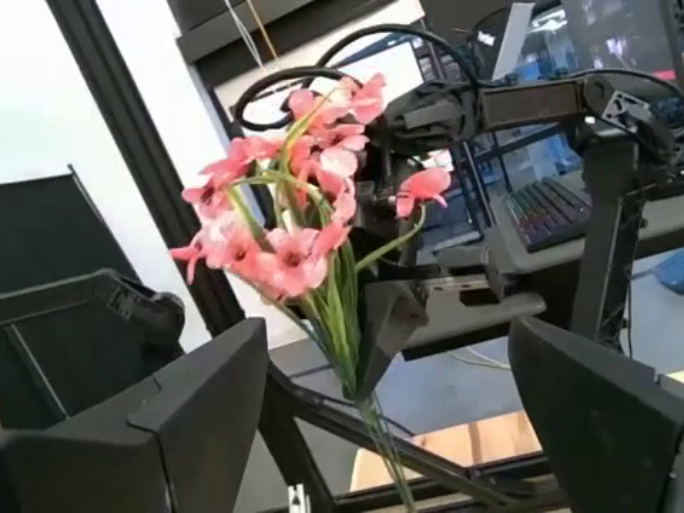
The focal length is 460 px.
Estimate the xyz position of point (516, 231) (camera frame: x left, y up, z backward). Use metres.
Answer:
(-0.373, 0.053, -0.979)

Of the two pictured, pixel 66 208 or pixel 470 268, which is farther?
pixel 66 208

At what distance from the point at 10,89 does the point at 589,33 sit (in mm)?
2789

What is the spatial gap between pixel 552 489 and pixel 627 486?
54.4 cm

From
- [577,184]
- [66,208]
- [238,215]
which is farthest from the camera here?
[66,208]

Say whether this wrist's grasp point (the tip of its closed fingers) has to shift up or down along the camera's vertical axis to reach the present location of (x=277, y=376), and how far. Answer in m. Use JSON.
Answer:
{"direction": "down", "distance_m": 0.121}

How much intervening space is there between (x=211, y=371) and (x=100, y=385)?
2.52 metres

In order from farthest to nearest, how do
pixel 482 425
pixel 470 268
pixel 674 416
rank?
pixel 482 425 → pixel 470 268 → pixel 674 416

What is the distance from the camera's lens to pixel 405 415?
88.39 inches

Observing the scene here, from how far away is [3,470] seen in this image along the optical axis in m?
0.04

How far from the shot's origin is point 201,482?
7.1cm

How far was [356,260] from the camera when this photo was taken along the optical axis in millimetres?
337

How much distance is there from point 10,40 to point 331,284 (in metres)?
3.12

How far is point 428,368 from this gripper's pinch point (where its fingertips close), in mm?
2595

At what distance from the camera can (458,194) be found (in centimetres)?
320.3

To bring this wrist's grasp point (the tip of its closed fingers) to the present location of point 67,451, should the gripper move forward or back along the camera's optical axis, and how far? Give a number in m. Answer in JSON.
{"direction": "back", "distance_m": 0.066}

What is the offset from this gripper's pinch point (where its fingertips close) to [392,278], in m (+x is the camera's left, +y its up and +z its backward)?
(-0.024, 0.003, -0.221)

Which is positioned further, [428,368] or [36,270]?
[428,368]

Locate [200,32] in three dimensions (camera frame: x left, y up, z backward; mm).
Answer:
(972, 1540, -3178)

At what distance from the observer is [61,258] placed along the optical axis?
228.1cm

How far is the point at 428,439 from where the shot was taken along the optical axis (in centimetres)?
71.3

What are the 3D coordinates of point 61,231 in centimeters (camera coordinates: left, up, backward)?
(141.1, 12.6, -234.6)

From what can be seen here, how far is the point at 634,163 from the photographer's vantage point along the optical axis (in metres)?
0.46

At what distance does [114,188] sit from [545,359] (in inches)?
121.75

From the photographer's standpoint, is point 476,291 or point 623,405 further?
point 476,291

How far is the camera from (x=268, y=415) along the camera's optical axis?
0.54 m

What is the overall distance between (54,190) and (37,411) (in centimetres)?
111.3
